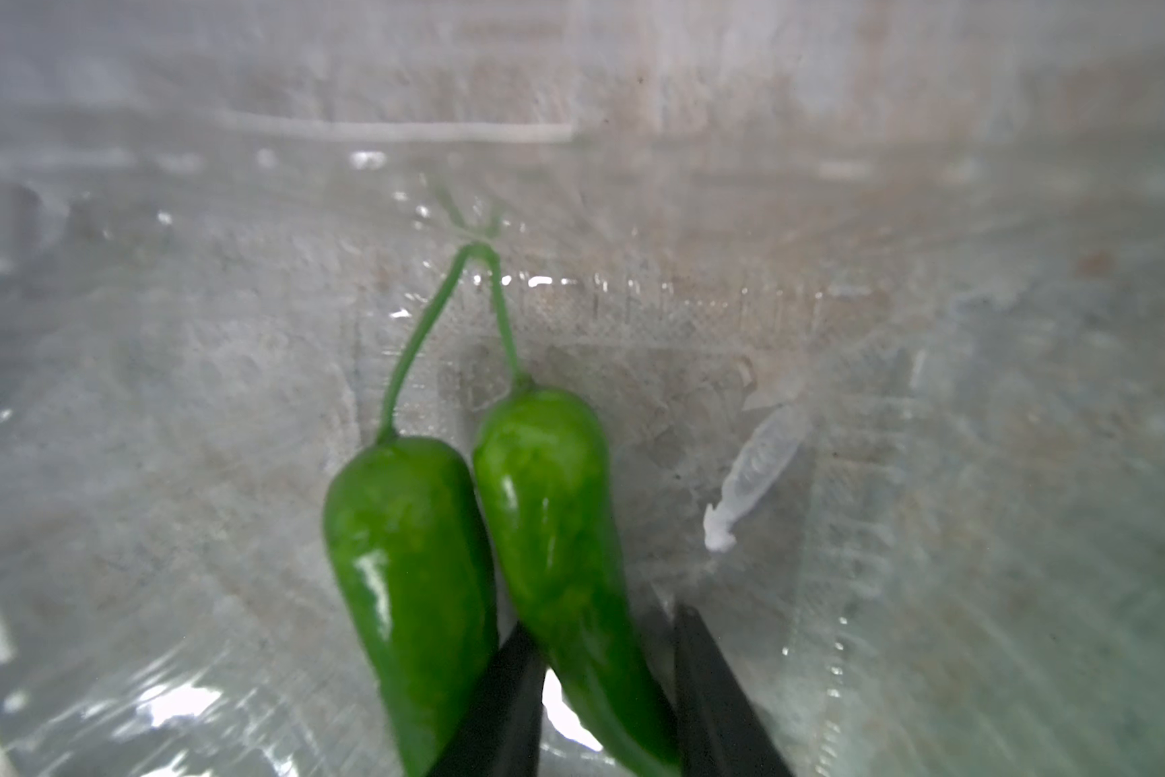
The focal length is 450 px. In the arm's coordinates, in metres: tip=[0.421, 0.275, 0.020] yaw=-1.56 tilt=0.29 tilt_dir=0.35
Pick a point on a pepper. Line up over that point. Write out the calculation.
Pepper: at (406, 539)
Going straight down, the gripper lands at: (625, 631)
Offset right in the picture ~ -0.033 m
Offset up in the picture ~ 0.029 m
Picture right, in the arm's axes = (cos(yaw), sin(yaw)) = (cos(-1.56), sin(-1.56)) = (0.011, -1.000)
Picture up, in the arm's axes = (-sin(yaw), cos(yaw)) = (1.000, 0.011)
Move = offset right * picture right + offset up * picture up = -0.033 * (0.011, -1.000) + 0.029 * (1.000, 0.011) = (0.029, 0.033) m
New position = tip + move = (0.421, 0.275) + (0.029, 0.033) = (0.450, 0.308) m
Distance to move = sqrt(0.029**2 + 0.033**2) = 0.044 m
Lined up already (within 0.02 m)? 0.044 >= 0.02, so no
